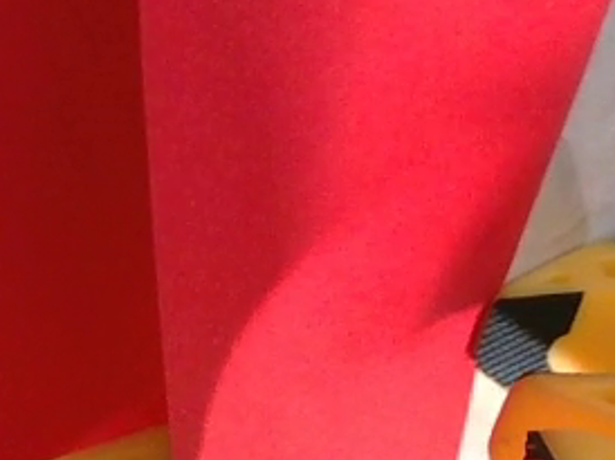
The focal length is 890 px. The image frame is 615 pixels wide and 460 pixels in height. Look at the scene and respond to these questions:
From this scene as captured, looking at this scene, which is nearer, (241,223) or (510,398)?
(241,223)

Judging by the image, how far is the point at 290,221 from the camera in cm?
10.8

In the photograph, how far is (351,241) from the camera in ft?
0.39

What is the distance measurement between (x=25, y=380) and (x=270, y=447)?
42 mm

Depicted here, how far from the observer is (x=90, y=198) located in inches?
3.51

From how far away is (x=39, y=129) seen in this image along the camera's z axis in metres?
0.08

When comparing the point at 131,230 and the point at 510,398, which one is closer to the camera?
the point at 131,230

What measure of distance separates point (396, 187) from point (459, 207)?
17 millimetres

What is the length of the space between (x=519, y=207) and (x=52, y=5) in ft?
0.30

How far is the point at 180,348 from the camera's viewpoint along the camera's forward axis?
4.04 inches

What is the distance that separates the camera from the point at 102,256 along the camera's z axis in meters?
0.09

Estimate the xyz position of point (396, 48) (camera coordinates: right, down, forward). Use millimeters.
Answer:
(11, -23, 108)

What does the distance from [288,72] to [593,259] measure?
9.0 centimetres

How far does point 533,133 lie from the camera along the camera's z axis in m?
0.14

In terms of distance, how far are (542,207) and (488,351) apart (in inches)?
1.07

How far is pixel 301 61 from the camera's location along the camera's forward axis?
9.8cm

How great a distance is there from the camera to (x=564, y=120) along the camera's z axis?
0.474 feet

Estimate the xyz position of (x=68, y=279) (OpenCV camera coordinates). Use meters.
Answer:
(-0.024, 0.005, 0.092)

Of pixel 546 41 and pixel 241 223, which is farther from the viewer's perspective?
pixel 546 41

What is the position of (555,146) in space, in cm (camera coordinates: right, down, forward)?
(4.3, -1.4, 15.0)

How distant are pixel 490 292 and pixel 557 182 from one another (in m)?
0.02
